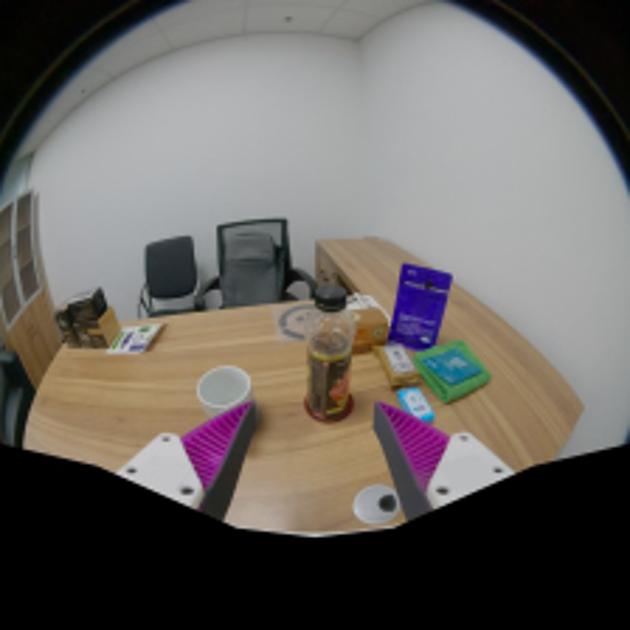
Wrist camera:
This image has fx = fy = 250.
What's the depth of the point at x=296, y=412 in this frame? In metres, please.
0.42

What's the distance from my viewpoint to the point at x=181, y=232? In metres, please.
1.50

How much is the distance from the point at x=181, y=232 to the point at x=220, y=268? In metres, please.
0.58

Is the point at x=150, y=201 out past 0.58m from the camera?
yes

Estimate the camera's range to the point at x=288, y=305. In metres, please.
0.76

